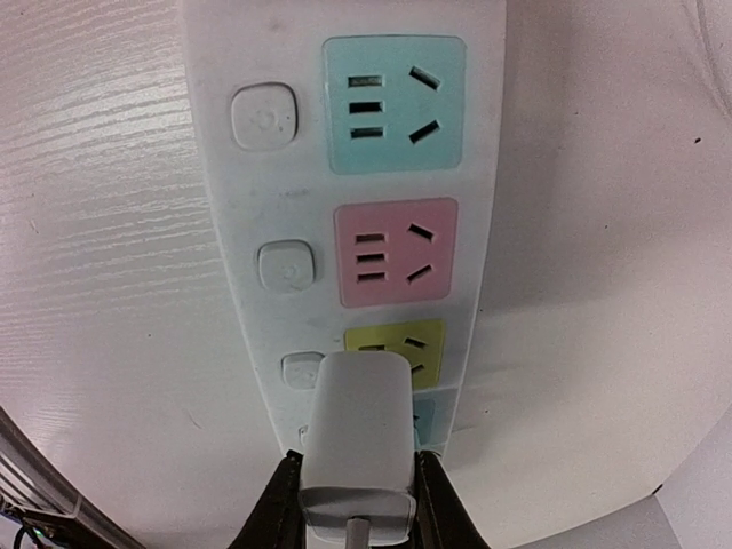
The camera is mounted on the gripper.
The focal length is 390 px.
From the viewpoint of someone facing the lens, which side is the yellow socket @ (395,339) on when compared to the strip, left or right? Answer in JSON.
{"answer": "left"}
If the aim is to nudge the strip so it ends up further from the yellow socket @ (395,339), should the gripper contact the strip on its right or left side from the camera's perspective? Answer in JSON.
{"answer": "right"}
Would the yellow socket @ (395,339) need a longer hook than the blue socket @ (391,103) to pull it in to the camera? Answer in JSON.
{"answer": "yes"}
